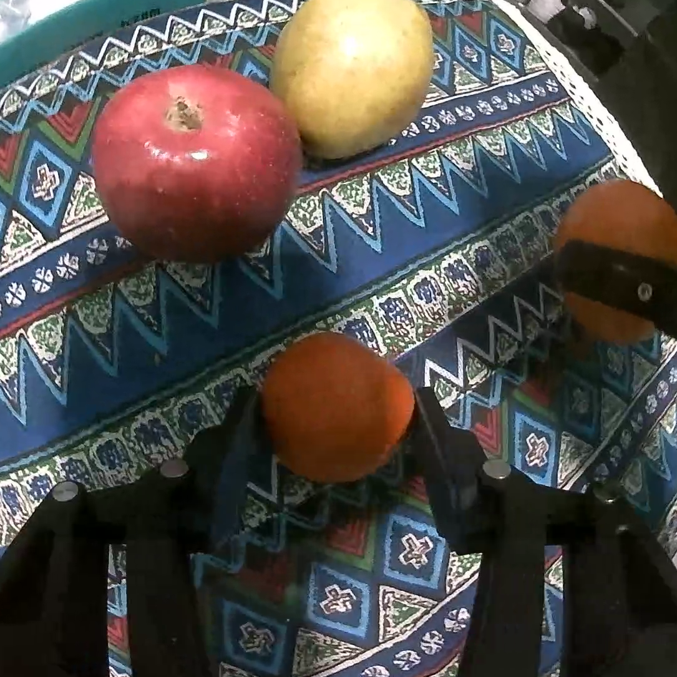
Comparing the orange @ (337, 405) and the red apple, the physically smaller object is the orange.
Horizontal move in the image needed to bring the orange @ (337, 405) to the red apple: left.
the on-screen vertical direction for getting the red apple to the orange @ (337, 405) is down
